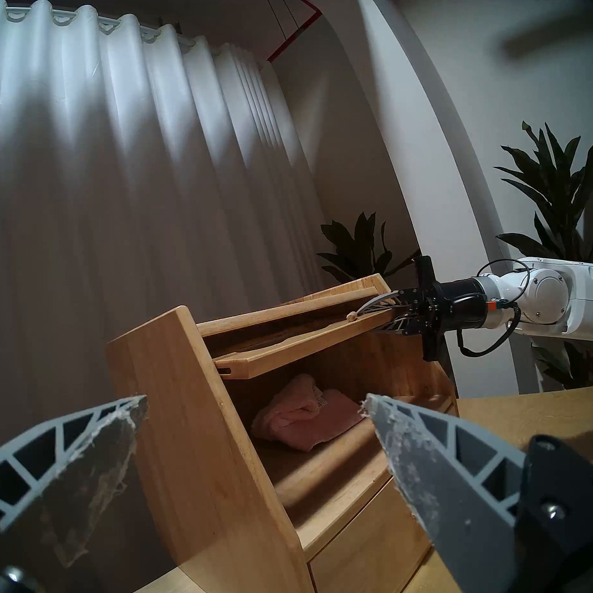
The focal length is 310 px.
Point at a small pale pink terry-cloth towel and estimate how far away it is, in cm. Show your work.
Pixel: (303, 416)
Endpoints: (278, 393), (326, 441)
Size in the image = √((326 − 278)² + (441 − 393)²) = 68 px
Actual size ≈ 9.9 cm
Distance = focal length × actual size ÷ size in the image = 310 × 9.9 ÷ 68 = 45.1 cm
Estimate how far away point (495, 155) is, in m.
1.378
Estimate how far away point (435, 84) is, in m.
1.254
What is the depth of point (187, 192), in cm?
144.5
